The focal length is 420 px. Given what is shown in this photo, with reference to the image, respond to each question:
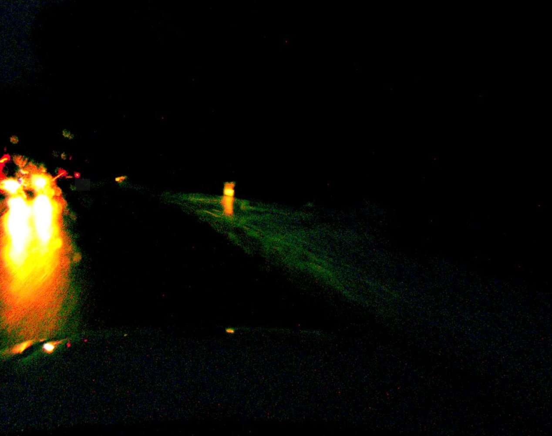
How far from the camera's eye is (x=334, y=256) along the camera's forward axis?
27.7ft

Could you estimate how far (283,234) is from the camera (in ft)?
31.9

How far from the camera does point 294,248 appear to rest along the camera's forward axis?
330 inches

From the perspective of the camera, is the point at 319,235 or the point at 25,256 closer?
the point at 25,256

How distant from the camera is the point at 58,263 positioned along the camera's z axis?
6.69 metres

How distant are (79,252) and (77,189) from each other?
21.7m

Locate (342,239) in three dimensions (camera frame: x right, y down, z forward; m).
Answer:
(1.59, 0.50, 11.09)

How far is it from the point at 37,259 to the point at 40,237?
109 inches

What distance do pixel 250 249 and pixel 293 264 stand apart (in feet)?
2.76

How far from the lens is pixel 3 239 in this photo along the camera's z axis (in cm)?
907

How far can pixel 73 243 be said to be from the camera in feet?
27.4

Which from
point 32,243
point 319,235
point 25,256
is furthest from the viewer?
point 319,235

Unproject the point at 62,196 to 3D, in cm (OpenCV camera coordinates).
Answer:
(-1411, -129, 2626)

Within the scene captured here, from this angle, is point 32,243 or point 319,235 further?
point 319,235

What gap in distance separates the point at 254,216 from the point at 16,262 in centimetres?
772

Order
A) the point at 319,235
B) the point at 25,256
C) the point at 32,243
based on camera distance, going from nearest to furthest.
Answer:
the point at 25,256
the point at 32,243
the point at 319,235

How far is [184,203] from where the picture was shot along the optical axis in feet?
52.1

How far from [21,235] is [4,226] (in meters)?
2.35

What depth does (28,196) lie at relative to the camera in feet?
77.5

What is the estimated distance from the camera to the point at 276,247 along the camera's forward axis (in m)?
8.00

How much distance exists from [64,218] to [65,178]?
612 inches

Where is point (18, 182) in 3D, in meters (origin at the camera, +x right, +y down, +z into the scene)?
(-15.56, -1.97, 23.35)

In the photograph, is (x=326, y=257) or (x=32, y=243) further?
(x=32, y=243)
